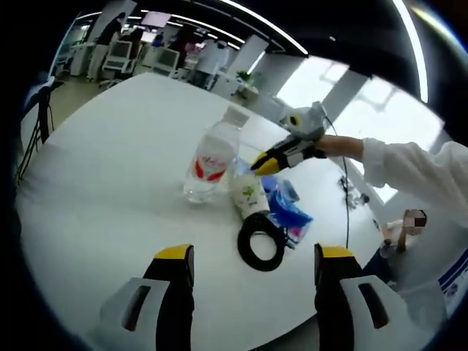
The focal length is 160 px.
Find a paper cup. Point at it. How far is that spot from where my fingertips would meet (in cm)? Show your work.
Where the fingertips would meet: pixel (246, 240), depth ≈ 12.4 cm
Paper cup: pixel (247, 193), depth ≈ 29.4 cm
Ahead = object depth - fingertip depth = 29.4 - 12.4 = 17.0 cm
Right of the fingertips ≈ 0.0 cm
Down from the fingertips ≈ -2.6 cm
Total distance = sqrt(ahead^2 + right^2 + down^2) = sqrt(17.0^2 + 0.0^2 + (-2.6)^2) = 17.2 cm
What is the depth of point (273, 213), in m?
0.35
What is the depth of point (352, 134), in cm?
222.1
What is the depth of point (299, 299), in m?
0.22
